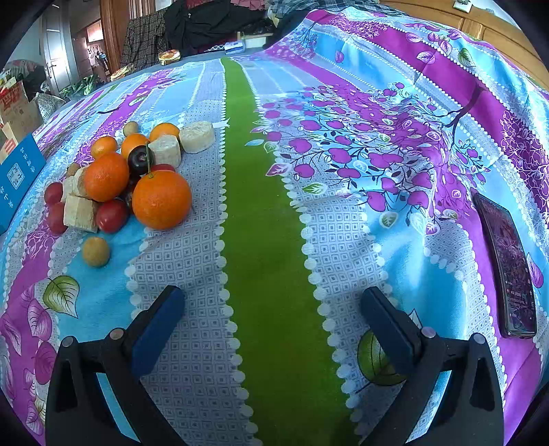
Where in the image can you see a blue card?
[17,178]

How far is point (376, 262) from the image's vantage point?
0.110 metres

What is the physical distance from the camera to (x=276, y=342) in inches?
3.48

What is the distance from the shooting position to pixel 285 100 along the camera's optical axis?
25.8cm

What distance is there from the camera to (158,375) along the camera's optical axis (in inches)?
2.86

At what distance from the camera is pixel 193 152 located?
0.181 m

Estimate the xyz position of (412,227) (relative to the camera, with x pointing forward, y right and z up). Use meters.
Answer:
(0.115, 0.089, 0.000)

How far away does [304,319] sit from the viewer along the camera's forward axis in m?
0.095

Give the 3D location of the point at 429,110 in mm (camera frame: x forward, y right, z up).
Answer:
(249, 270, 203)

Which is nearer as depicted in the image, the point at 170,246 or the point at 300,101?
the point at 170,246

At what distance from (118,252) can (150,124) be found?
0.215 meters

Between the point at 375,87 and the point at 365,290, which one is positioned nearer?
the point at 365,290

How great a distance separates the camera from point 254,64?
436 millimetres

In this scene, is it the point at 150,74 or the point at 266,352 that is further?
the point at 150,74

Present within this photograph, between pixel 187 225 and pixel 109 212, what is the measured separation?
0.067 m

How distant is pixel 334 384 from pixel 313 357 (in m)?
0.018

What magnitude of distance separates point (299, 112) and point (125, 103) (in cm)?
38.8

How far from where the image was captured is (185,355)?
0.265 ft
